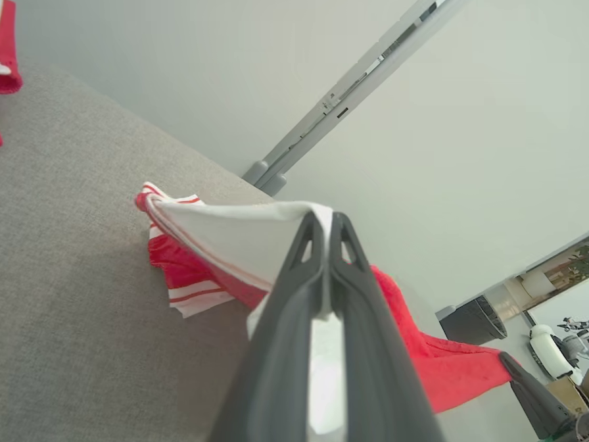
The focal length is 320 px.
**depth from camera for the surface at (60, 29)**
About 25.8 in

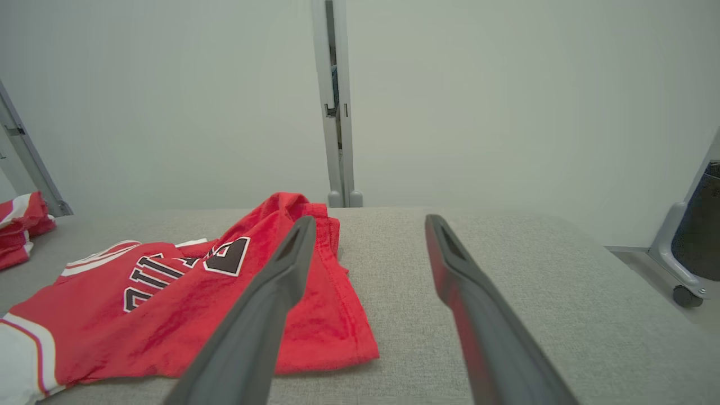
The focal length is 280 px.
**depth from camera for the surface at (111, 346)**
About 9.4 in

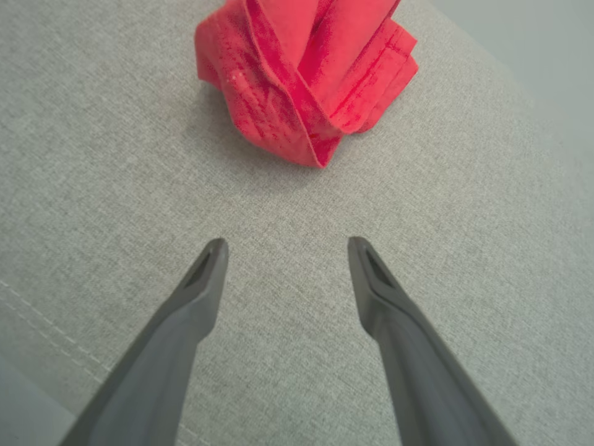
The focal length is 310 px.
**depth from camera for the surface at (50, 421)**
About 4.6 in

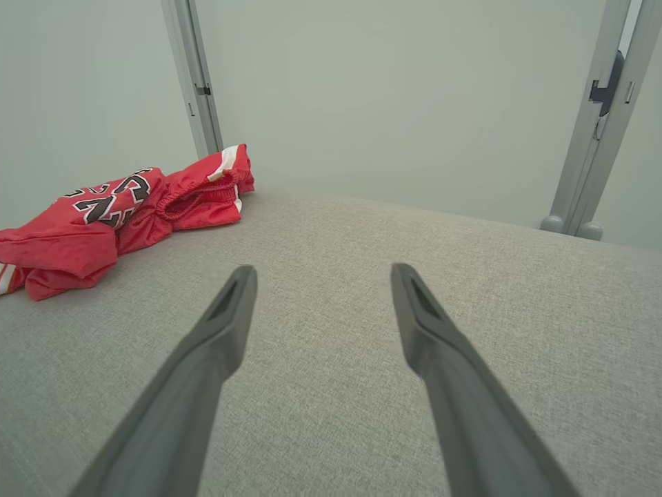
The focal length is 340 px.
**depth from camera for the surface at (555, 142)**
About 26.8 in

